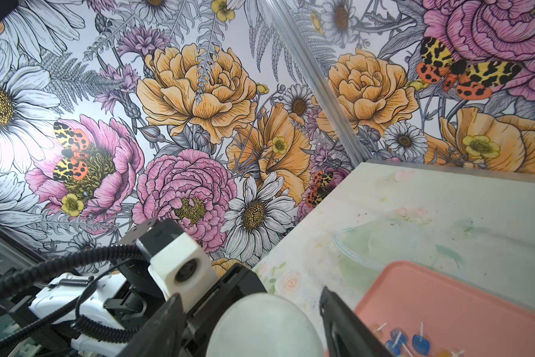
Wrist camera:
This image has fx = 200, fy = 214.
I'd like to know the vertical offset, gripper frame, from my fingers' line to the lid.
0.4 inches down
